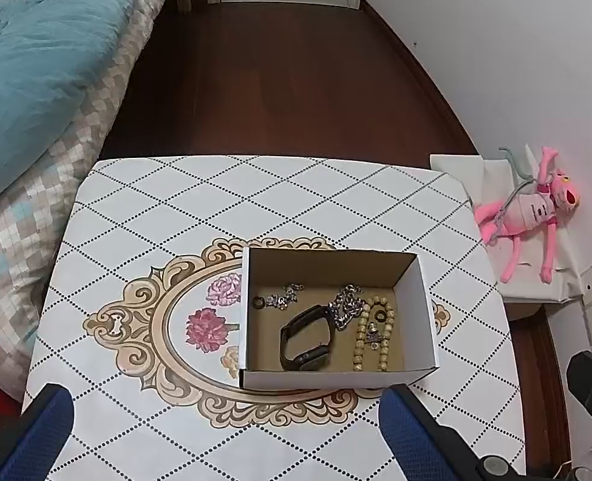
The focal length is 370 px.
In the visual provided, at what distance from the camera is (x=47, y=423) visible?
2.95 inches

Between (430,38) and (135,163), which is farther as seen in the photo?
(430,38)

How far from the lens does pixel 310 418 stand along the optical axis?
32.8cm

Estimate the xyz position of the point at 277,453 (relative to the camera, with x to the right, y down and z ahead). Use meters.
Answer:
(-0.011, 0.195, 0.305)

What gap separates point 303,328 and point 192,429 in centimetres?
15.0

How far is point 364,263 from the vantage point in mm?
374

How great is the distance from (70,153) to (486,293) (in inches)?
24.54

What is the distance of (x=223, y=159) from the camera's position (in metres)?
0.501

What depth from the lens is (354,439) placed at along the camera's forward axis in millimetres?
321

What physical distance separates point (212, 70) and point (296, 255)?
1313mm

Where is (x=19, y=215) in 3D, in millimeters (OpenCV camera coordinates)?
(-352, -41, 386)

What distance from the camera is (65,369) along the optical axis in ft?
1.027

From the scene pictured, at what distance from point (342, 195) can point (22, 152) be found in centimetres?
43.3

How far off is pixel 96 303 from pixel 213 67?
1.333 meters

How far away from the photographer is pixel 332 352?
367 mm

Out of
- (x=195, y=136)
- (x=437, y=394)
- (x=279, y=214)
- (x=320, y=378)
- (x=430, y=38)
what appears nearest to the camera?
(x=320, y=378)

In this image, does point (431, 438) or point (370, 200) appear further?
point (370, 200)

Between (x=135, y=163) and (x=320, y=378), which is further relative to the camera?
(x=135, y=163)

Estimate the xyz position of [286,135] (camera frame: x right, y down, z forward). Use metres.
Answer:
(-0.024, -0.348, 1.210)

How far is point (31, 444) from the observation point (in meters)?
0.064

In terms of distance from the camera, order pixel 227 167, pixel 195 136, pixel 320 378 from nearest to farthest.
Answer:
pixel 320 378, pixel 227 167, pixel 195 136

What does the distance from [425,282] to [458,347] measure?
0.359 ft

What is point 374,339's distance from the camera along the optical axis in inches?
14.80
